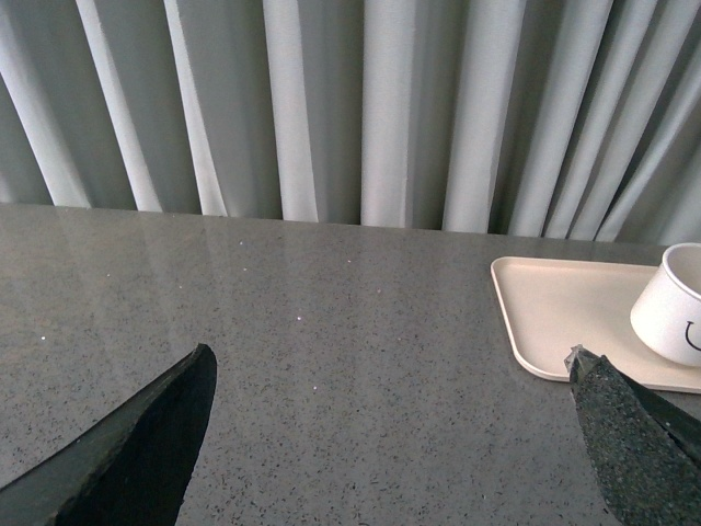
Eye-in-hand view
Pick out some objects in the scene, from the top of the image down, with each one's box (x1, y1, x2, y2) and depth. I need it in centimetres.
gray curtain: [0, 0, 701, 244]; 56.1 cm
white mug: [630, 243, 701, 367]; 39.4 cm
beige tray: [492, 256, 701, 393]; 51.6 cm

